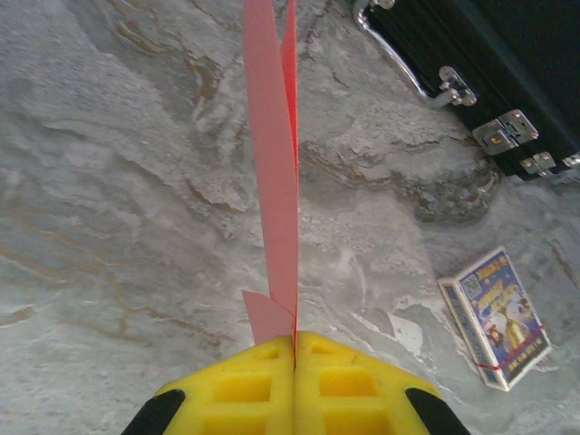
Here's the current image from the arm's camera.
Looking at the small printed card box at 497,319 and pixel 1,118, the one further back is the small printed card box at 497,319.
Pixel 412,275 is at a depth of twenty-six centimetres.
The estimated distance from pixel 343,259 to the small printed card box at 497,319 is twelve centimetres.
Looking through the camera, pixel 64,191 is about nineteen centimetres away.
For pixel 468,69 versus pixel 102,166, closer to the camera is pixel 102,166.
